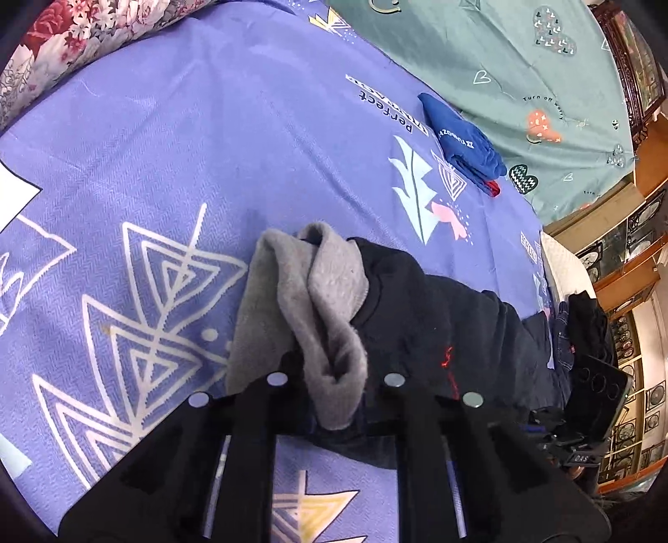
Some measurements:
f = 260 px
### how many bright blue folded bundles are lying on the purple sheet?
just one

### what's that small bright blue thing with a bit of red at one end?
it looks like a folded piece of blue clothing.

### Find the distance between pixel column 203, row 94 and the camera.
Approx. 17.1 centimeters

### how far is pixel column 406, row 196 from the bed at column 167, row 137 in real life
Approx. 25.0 centimeters

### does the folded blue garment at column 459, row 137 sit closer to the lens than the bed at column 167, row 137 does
No

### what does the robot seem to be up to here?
it looks like it's handling or folding clothes on a bed.

